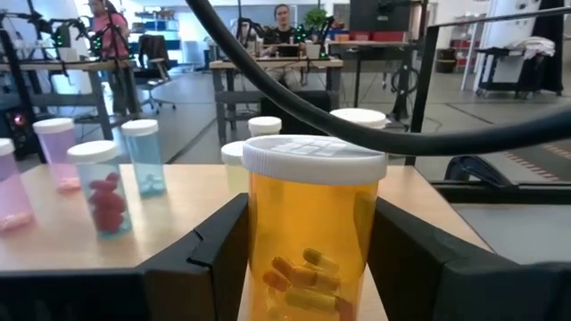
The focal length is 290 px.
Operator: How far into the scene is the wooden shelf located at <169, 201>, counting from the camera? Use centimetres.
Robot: 24.5
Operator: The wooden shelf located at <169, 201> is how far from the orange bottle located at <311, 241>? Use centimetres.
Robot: 19.6
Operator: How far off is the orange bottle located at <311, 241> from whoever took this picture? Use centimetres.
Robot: 7.9
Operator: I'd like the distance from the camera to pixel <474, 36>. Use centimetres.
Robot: 487.0
